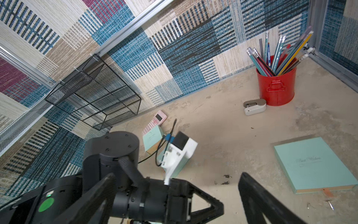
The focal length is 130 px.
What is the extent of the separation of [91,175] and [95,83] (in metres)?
0.688

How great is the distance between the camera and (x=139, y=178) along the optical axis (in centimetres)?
18.0

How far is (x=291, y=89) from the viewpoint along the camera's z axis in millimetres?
369

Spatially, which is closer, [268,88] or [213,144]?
[268,88]

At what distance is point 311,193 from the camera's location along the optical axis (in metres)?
0.263

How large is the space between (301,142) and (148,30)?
61.0cm

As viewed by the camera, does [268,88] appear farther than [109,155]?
Yes

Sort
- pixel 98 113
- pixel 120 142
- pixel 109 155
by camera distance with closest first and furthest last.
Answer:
pixel 109 155 < pixel 120 142 < pixel 98 113

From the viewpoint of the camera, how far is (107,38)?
0.548 m

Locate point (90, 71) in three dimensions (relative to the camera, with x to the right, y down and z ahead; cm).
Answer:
(-42.8, -18.5, 62.1)

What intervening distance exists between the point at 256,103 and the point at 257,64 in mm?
117

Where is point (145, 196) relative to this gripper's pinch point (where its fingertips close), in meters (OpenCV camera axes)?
(-0.049, 0.072, 0.098)

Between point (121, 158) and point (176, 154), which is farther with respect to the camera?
point (176, 154)

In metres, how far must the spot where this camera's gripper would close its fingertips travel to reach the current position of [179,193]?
0.118

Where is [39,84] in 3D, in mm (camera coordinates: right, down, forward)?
(-756, -136, 689)

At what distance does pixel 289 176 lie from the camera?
272mm

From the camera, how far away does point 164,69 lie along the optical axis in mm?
642

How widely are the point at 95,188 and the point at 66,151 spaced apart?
87.6 cm

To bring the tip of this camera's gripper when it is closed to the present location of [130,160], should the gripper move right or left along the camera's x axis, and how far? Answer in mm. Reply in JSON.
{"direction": "left", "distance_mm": 64}

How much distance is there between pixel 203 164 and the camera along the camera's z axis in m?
0.418

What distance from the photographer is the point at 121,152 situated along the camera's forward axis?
16.8cm

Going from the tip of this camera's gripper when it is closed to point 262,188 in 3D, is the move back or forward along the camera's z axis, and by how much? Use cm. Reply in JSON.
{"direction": "back", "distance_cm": 1.7}

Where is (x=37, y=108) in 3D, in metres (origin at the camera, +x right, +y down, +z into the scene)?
(-0.679, -0.011, 0.607)

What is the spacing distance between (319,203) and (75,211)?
40.7cm

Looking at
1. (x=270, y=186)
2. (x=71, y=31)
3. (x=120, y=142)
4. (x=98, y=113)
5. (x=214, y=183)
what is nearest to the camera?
(x=120, y=142)

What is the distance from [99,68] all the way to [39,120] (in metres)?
0.431

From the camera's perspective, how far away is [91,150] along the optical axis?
163mm
